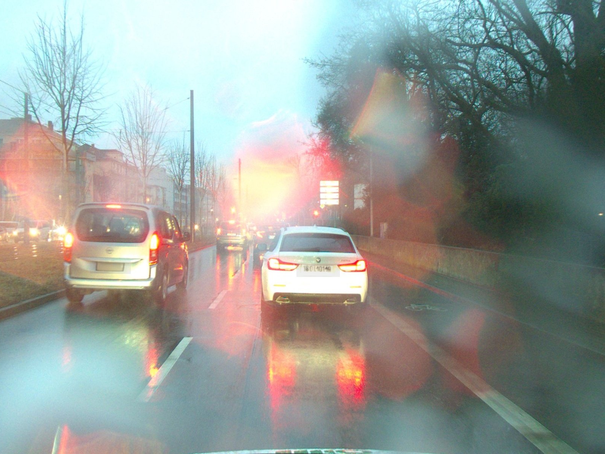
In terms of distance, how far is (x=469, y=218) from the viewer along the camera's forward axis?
1874 cm

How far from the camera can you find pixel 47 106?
1662 cm

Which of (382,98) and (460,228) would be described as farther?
(382,98)

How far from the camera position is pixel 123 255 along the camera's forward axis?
10300 mm

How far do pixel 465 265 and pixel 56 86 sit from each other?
11876 mm

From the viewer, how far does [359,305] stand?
9.74 meters

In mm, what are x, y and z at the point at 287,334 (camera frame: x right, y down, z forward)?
(-232, 1618, 9686)

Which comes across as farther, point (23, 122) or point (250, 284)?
point (23, 122)

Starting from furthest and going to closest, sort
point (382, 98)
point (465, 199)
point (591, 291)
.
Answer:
point (382, 98) > point (465, 199) > point (591, 291)

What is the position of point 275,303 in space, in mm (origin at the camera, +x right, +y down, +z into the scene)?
(-429, 1156, 9704)

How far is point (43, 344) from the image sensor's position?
998 centimetres

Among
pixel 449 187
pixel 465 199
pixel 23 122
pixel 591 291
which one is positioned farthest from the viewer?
pixel 449 187

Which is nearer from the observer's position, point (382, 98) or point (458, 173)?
point (458, 173)

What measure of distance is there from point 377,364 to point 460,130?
1356cm

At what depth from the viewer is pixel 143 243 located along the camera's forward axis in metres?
10.4

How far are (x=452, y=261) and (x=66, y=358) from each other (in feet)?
34.9

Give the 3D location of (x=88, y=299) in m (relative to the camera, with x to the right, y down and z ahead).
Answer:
(-3.54, 1.15, 10.06)

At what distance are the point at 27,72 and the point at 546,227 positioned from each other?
13546mm

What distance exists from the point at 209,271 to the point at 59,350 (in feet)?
9.06

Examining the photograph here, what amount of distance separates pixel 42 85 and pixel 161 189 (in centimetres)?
775

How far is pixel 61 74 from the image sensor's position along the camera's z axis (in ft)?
52.5

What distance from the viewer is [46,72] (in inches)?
644

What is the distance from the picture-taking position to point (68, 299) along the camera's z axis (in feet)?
33.4
